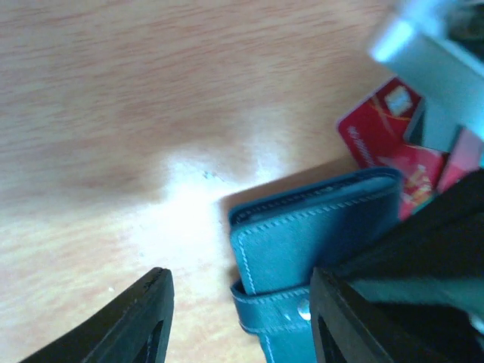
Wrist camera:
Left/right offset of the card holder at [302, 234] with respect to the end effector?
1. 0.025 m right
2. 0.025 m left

1.

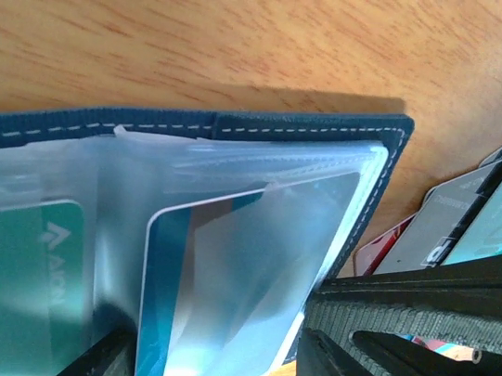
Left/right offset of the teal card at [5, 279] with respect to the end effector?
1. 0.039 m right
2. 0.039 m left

2.

